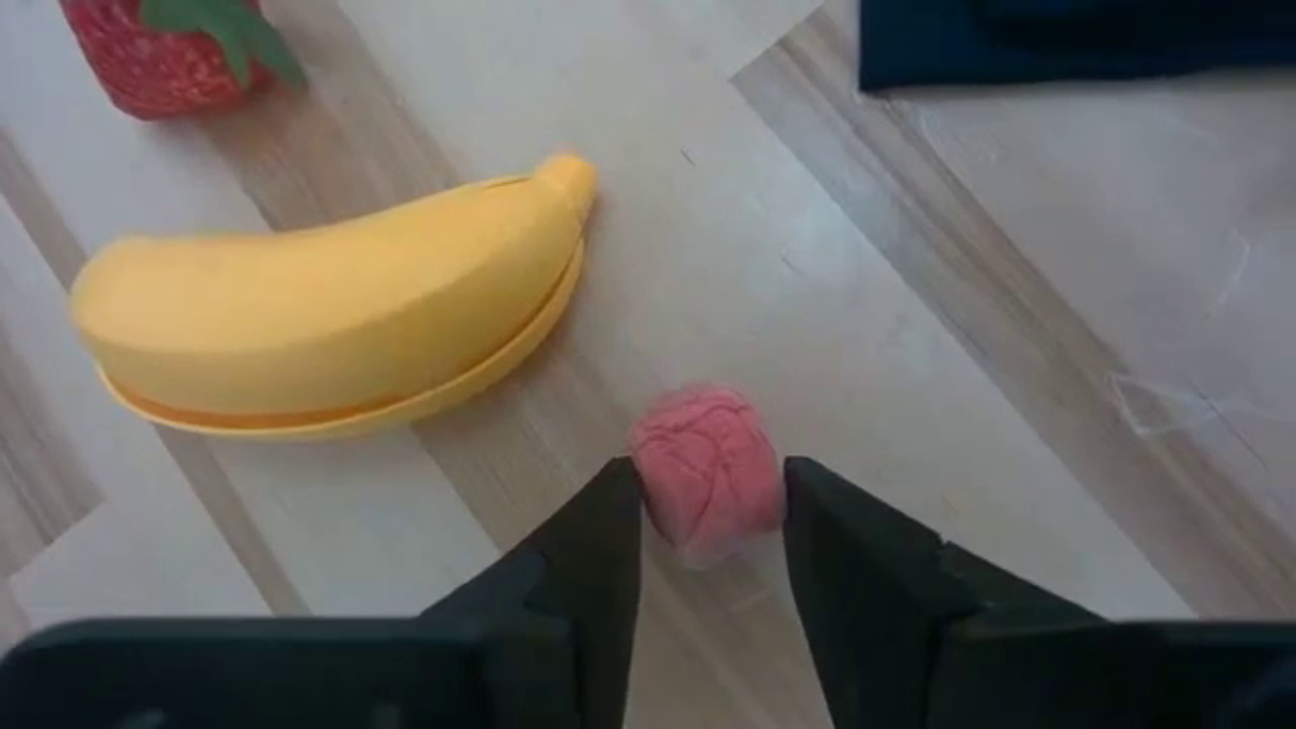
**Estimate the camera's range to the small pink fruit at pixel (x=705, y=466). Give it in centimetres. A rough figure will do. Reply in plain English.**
Along the camera's viewing axis, the small pink fruit at pixel (x=705, y=466) is 10 cm out.

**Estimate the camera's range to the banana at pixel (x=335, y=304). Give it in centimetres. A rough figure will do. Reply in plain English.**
Along the camera's viewing axis, the banana at pixel (x=335, y=304) is 10 cm out.

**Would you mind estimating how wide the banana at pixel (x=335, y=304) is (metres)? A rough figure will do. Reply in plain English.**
Width-wise, the banana at pixel (x=335, y=304) comes in at 0.03 m.

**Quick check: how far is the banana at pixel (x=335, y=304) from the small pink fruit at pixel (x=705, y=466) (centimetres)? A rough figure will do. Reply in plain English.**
The Euclidean distance from the banana at pixel (x=335, y=304) to the small pink fruit at pixel (x=705, y=466) measures 6 cm.

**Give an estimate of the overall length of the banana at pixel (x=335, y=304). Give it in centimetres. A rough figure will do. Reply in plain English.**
At full length, the banana at pixel (x=335, y=304) measures close to 8 cm.

